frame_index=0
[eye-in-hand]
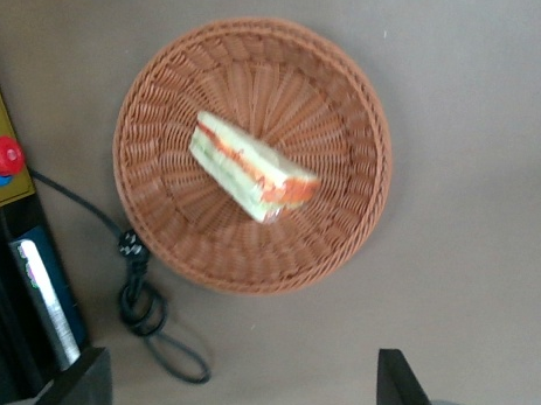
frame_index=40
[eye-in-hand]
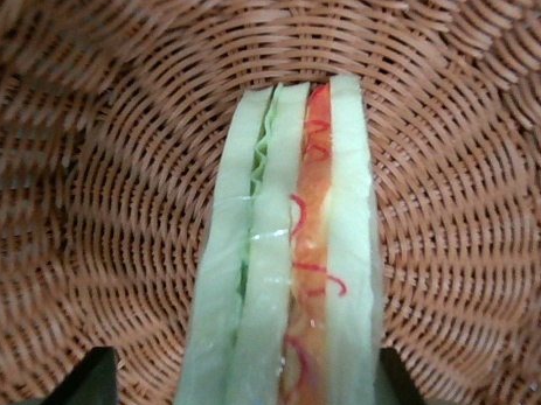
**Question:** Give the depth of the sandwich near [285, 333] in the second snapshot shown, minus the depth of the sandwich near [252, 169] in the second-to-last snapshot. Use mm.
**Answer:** -313 millimetres.

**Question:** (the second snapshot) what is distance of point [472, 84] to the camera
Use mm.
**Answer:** Around 186 millimetres.

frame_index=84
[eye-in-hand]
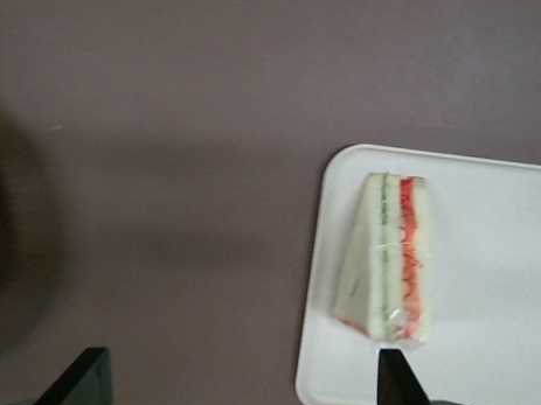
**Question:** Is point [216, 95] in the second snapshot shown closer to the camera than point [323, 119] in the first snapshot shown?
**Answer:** Yep.

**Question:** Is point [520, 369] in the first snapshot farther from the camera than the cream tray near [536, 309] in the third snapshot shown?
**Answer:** Yep.

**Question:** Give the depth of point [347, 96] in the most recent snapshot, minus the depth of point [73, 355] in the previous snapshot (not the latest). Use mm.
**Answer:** 171 millimetres.

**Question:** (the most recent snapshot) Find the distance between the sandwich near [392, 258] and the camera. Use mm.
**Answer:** Around 353 millimetres.

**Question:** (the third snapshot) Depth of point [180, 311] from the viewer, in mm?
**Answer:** Around 433 millimetres.

